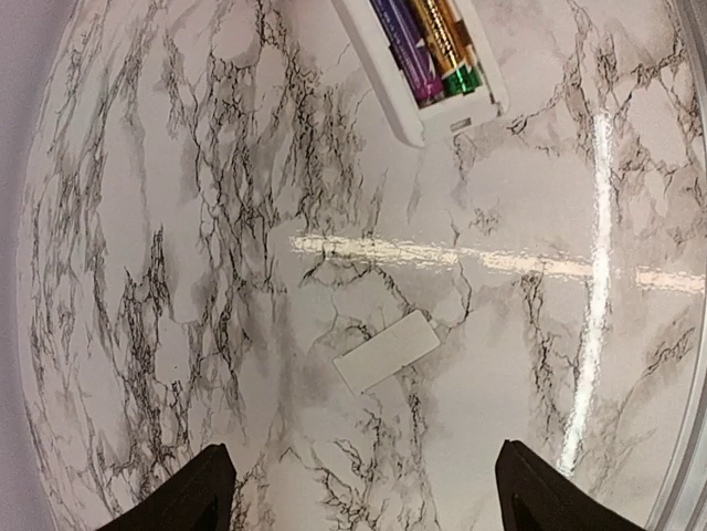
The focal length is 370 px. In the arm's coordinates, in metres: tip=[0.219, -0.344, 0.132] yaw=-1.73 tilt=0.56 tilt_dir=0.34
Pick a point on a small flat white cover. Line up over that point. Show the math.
Small flat white cover: at (387, 350)
Going straight down, the gripper lands at: (424, 377)
Offset right in the image: about -0.020 m
Offset up in the image: about 0.017 m
Image right, in the arm's axes = (cos(yaw), sin(yaw)) = (cos(-1.73), sin(-1.73)) = (-0.159, -0.987)
Image up, in the arm's axes = (-sin(yaw), cos(yaw)) = (0.987, -0.159)
Move = offset right * image right + offset up * image up = -0.020 * (-0.159, -0.987) + 0.017 * (0.987, -0.159) = (0.020, 0.017) m
Target = tip + move = (0.219, -0.344) + (0.020, 0.017) = (0.239, -0.327) m
Length of the move = sqrt(0.020^2 + 0.017^2) = 0.026 m
Lined up already (within 0.02 m)? 0.026 >= 0.02, so no
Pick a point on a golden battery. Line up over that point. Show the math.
Golden battery: at (442, 37)
Going straight down, the gripper lands at: (424, 377)
Offset right in the image: about 0.027 m
Offset up in the image: about 0.118 m
Image right, in the arm's axes = (cos(yaw), sin(yaw)) = (cos(-1.73), sin(-1.73)) = (-0.159, -0.987)
Image up, in the arm's axes = (-sin(yaw), cos(yaw)) = (0.987, -0.159)
Move = offset right * image right + offset up * image up = 0.027 * (-0.159, -0.987) + 0.118 * (0.987, -0.159) = (0.112, -0.045) m
Target = tip + move = (0.219, -0.344) + (0.112, -0.045) = (0.331, -0.389) m
Length of the move = sqrt(0.112^2 + (-0.045)^2) = 0.121 m
Lined up already (within 0.02 m)? 0.121 >= 0.02, so no
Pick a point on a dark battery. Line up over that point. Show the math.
Dark battery: at (398, 45)
Going straight down, the gripper lands at: (424, 377)
Offset right in the image: about 0.014 m, after correcting for the viewing angle (in raw pixels, the point is left of the landing spot)
Offset up in the image: about 0.114 m
Image right, in the arm's axes = (cos(yaw), sin(yaw)) = (cos(-1.73), sin(-1.73)) = (-0.159, -0.987)
Image up, in the arm's axes = (-sin(yaw), cos(yaw)) = (0.987, -0.159)
Move = offset right * image right + offset up * image up = 0.014 * (-0.159, -0.987) + 0.114 * (0.987, -0.159) = (0.110, -0.032) m
Target = tip + move = (0.219, -0.344) + (0.110, -0.032) = (0.329, -0.376) m
Length of the move = sqrt(0.110^2 + (-0.032)^2) = 0.115 m
Lined up already (within 0.02 m)? 0.115 >= 0.02, so no
